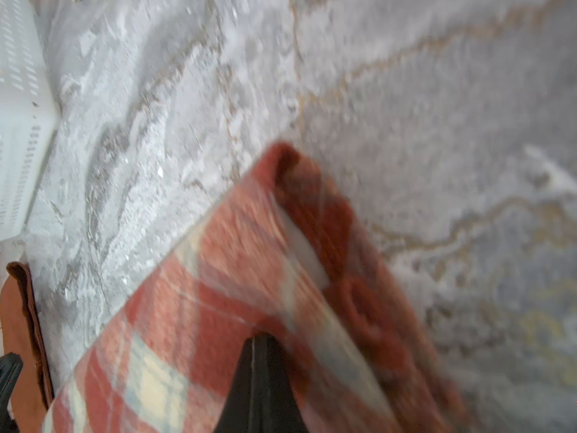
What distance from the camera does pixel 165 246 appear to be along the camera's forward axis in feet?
0.494

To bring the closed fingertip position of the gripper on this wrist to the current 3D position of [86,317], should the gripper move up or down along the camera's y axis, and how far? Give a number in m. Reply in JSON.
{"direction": "down", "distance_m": 0.051}

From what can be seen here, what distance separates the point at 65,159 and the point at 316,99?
0.302 m

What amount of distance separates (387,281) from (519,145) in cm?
4.8

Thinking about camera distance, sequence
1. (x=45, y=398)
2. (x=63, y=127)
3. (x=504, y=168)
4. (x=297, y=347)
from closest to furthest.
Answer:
(x=504, y=168) → (x=297, y=347) → (x=63, y=127) → (x=45, y=398)

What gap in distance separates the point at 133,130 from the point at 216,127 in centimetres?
8.9

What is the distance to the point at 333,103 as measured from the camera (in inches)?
3.58

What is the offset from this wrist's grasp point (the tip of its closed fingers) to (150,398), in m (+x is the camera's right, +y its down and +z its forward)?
(-0.068, 0.045, 0.033)

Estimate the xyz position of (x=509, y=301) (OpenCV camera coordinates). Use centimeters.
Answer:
(5.8, 2.1, 7.1)

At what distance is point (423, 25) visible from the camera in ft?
0.250

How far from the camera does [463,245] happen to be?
7.5cm

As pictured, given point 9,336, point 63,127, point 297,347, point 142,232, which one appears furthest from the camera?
point 9,336

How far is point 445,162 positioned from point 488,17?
0.116 feet

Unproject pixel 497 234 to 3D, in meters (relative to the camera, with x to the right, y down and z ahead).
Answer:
(0.055, 0.004, 0.071)

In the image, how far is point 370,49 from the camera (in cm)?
8.4

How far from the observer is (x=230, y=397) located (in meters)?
0.062

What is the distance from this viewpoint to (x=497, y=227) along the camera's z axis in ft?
0.233

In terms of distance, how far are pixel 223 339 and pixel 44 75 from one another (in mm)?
347

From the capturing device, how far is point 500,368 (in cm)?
7.2

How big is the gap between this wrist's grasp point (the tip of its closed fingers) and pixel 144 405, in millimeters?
95

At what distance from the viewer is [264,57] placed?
0.344ft

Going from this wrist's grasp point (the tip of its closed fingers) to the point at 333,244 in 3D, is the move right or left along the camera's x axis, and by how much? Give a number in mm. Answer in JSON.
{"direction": "right", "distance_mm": 25}

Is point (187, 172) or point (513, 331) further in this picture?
point (187, 172)

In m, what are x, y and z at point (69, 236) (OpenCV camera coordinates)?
(-0.250, 0.022, 0.251)

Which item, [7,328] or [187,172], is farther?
[7,328]

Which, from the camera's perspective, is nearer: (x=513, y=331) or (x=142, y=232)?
(x=513, y=331)

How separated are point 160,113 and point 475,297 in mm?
174
